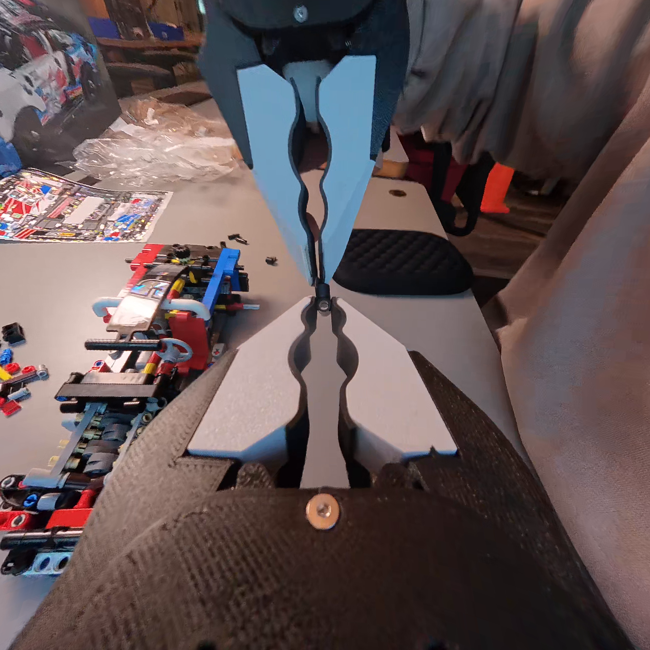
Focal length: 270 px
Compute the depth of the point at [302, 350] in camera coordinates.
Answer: The point at [302, 350] sits about 0.102 m away.
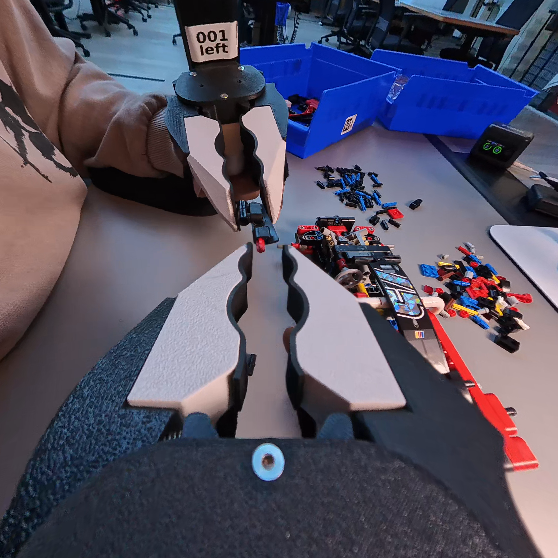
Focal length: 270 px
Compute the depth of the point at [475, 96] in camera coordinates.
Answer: The point at [475, 96] sits about 0.543 m away.
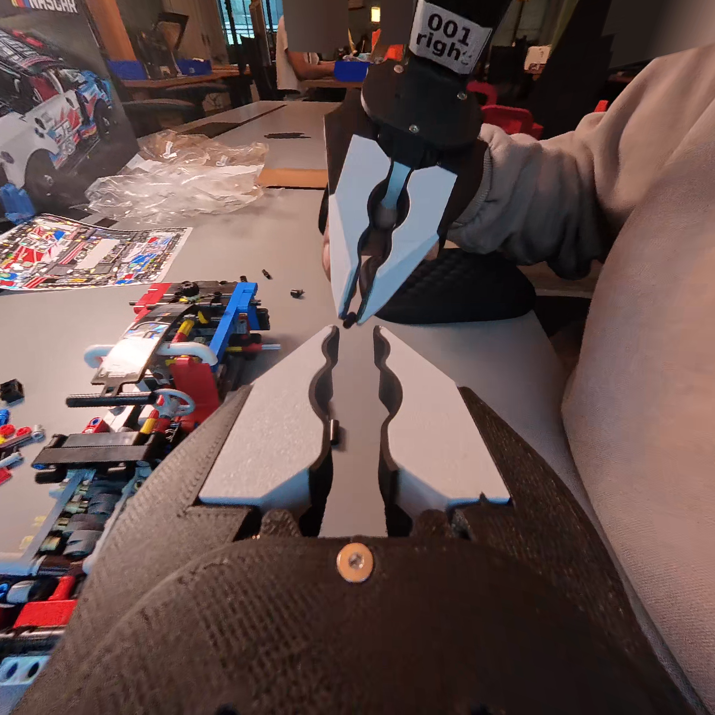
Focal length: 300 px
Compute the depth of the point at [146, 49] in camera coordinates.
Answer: The point at [146, 49] sits about 2.207 m away.
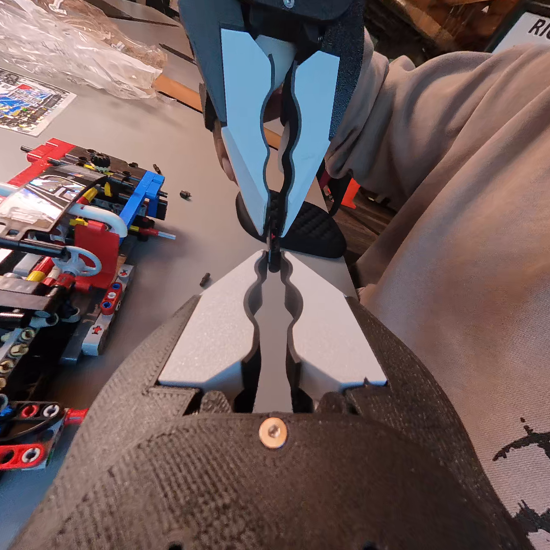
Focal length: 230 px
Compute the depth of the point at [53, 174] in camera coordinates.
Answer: The point at [53, 174] sits about 0.146 m away.
